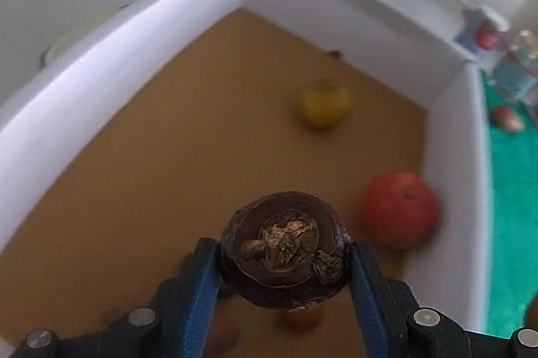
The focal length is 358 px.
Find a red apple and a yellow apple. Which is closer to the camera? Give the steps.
Red apple: at (399, 209), depth ≈ 28.1 cm
Yellow apple: at (325, 104), depth ≈ 33.9 cm
Depths: 28.1 < 33.9
Answer: red apple
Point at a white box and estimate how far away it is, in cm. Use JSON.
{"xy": [67, 75], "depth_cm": 20.2}
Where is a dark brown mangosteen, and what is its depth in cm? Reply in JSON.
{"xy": [285, 257], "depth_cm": 11.3}
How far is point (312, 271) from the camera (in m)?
0.110
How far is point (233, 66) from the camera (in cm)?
37.2
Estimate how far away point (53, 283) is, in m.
0.200
